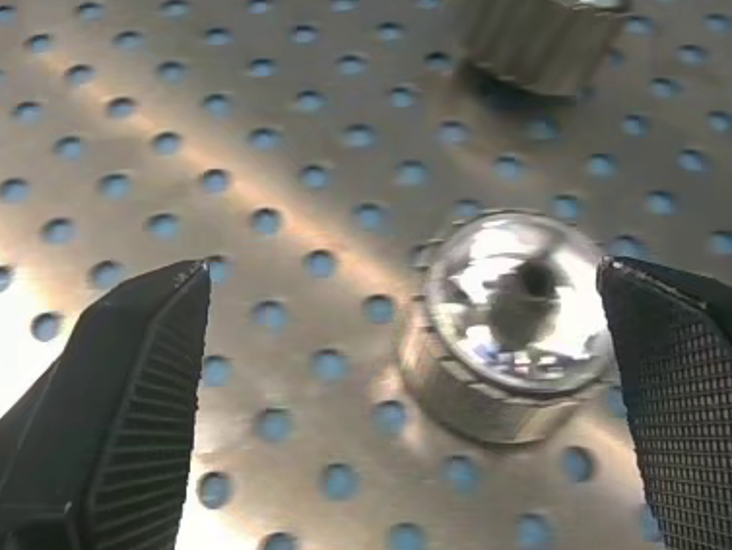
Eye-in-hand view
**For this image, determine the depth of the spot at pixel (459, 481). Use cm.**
14.8 cm

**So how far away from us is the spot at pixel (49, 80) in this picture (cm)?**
18.1 cm

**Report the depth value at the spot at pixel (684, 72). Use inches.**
8.0 in

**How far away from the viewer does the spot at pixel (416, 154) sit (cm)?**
18.2 cm

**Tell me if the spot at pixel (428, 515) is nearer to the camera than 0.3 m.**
yes

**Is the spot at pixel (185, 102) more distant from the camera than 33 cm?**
no

